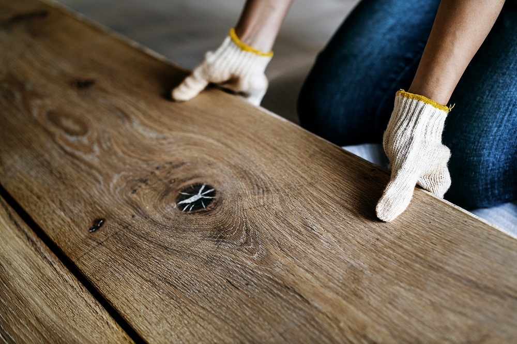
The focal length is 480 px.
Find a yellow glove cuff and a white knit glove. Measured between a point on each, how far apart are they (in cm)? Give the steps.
Yellow glove cuff: pixel (424, 100), depth ≈ 63.8 cm
White knit glove: pixel (414, 153), depth ≈ 63.3 cm
Difference in the image plane ≈ 7.3 cm
Depth difference = 63.8 − 63.3 = 0.5 cm
Total distance = √(difference in the image plane² + depth difference²) = √(7.3² + 0.5²) = 7.3 cm
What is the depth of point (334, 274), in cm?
55.9
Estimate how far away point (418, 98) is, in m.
0.642
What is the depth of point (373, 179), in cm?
65.6
